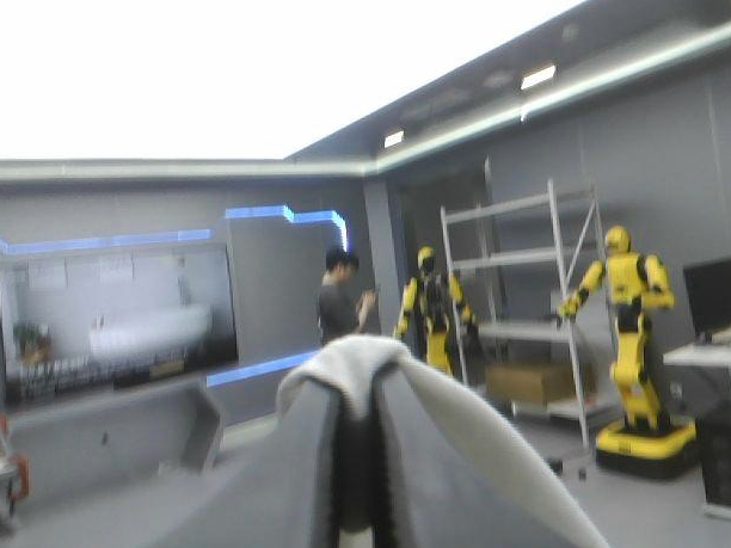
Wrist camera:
Of the two, the point at 164,185 and the point at 594,472, the one nearest the camera is the point at 594,472.
The camera sees the point at 153,467 at a depth of 4.64 meters.
Of the two, the point at 712,71 and the point at 535,358, the farther is the point at 535,358.
